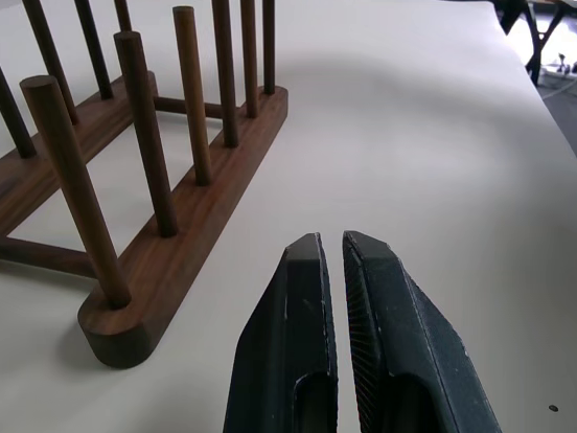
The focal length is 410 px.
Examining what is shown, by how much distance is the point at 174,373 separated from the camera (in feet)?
0.481

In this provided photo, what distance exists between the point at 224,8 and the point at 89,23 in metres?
0.116

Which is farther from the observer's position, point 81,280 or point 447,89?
point 447,89

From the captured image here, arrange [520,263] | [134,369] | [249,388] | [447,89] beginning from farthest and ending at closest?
[447,89], [520,263], [134,369], [249,388]

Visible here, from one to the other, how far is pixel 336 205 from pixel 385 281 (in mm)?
149

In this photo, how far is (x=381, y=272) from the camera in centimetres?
7.8

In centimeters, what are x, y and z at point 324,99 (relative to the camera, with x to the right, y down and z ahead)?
(2.8, -9.2, 32.4)

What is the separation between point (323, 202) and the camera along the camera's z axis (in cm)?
22.4

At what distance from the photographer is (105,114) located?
0.867 ft

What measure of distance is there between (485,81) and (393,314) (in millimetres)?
365

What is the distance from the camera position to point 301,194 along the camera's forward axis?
0.752 feet

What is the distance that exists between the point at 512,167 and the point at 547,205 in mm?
38

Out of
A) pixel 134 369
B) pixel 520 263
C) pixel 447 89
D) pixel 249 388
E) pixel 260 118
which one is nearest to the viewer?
pixel 249 388

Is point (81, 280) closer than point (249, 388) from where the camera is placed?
No

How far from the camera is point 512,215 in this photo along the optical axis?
21.9 cm

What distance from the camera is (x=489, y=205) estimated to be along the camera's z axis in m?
0.226

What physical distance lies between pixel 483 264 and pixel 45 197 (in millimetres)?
221

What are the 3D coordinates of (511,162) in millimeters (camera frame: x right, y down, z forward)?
(142, -34, 261)

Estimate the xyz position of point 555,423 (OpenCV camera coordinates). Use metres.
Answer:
(0.088, 0.068, 0.135)

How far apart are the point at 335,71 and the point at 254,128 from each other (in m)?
0.153

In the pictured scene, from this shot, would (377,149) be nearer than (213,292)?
No

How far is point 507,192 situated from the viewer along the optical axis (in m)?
0.235

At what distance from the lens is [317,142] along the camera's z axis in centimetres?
27.3
